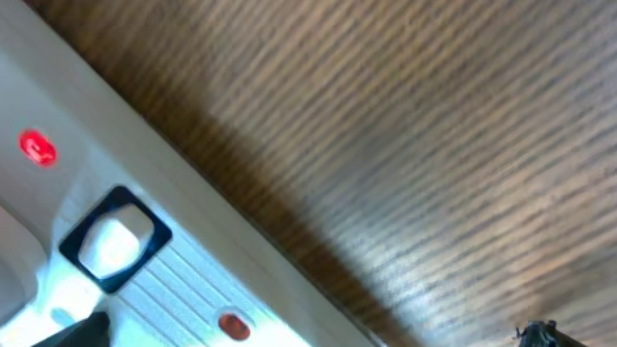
(1) How far from the camera would you say the glowing red lamp at [37, 147] is?
Solution: 8.3 cm
(2) How far away does point [359, 144] sit from the point where this was shot?
Solution: 9.1 cm
(3) How far does point [97, 307] lie from the point of view of this shot?
Solution: 9.2 cm
(4) What's the camera depth reading for the switch at [96, 276]?
Solution: 9.0 cm
